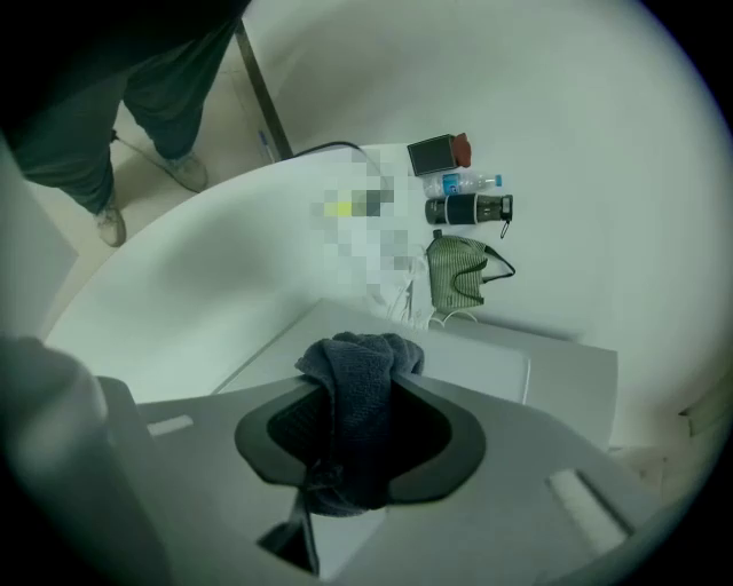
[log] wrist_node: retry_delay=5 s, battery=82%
Question: I need to know if the bunched dark cloth at pixel (356, 396) is closer than 50 mm to the camera.
Answer: No

Question: What distance separates point (368, 400) from the camera (millimeters)?
Answer: 86 mm

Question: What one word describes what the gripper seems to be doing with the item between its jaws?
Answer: Holding

Question: At what distance from the camera does point (219, 284) appear (millimeters)?
Answer: 156 mm

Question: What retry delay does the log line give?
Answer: 5 s

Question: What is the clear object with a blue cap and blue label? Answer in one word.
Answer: Bottle

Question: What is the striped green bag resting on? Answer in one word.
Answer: Table

